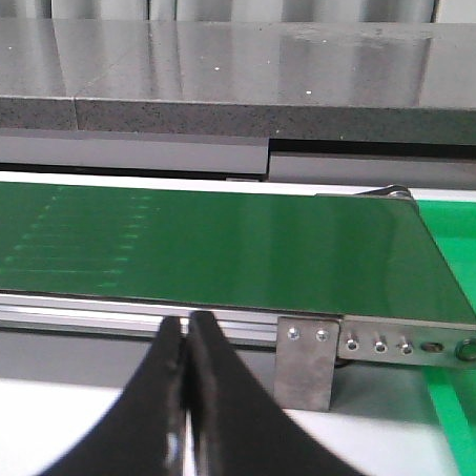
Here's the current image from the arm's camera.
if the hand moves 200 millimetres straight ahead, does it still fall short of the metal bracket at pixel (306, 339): no
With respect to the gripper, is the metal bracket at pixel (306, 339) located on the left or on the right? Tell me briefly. My answer: right.
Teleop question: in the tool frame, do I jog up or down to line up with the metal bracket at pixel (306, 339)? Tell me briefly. Shift down.
